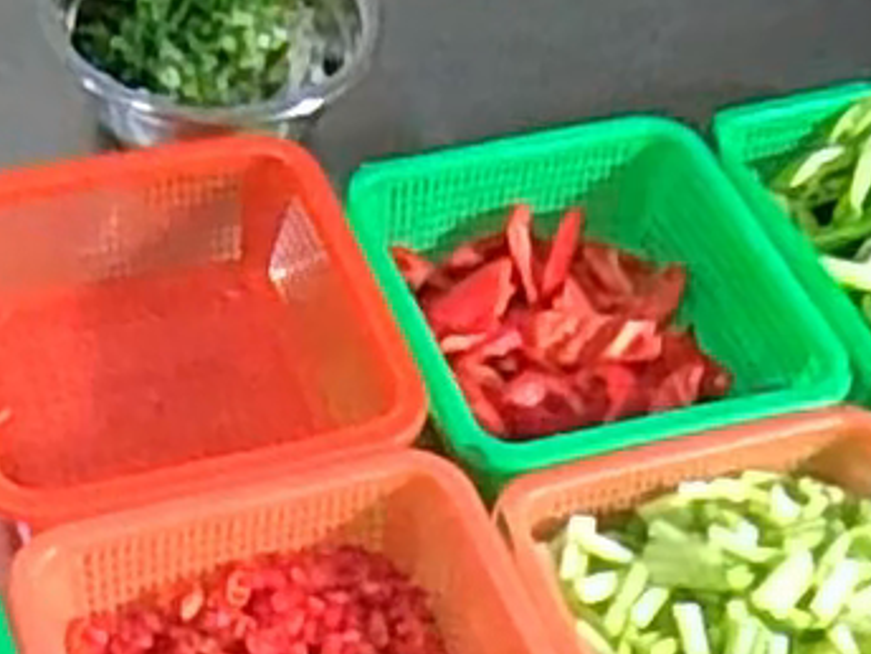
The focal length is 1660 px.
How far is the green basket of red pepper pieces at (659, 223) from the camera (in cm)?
70.1
